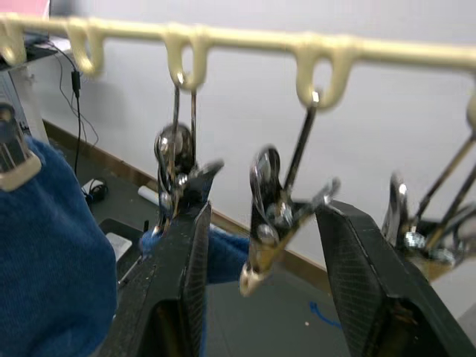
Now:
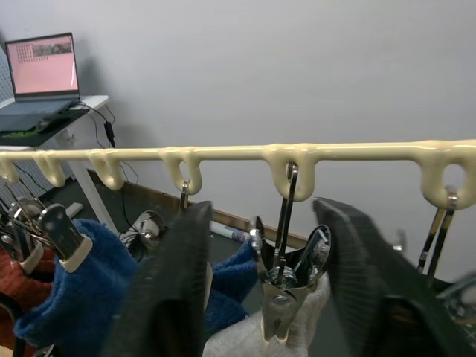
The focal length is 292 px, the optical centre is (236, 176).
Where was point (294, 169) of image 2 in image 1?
moved
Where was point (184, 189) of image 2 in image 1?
moved
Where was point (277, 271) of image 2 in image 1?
moved
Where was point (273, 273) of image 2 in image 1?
moved
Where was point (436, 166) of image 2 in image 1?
moved
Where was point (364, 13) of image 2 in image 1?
[360, 23]
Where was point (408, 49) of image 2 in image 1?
[392, 69]
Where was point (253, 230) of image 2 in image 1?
moved
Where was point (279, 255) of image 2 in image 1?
moved
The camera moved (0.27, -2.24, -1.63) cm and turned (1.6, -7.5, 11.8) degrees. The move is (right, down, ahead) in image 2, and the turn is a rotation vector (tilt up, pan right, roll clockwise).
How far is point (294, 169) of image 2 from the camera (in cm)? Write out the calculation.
In image 1: it moved, so can't triangulate
Estimated depth ≈ 9.7 cm
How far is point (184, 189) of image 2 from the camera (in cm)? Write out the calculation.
In image 1: it moved, so can't triangulate
Estimated depth ≈ 11.6 cm
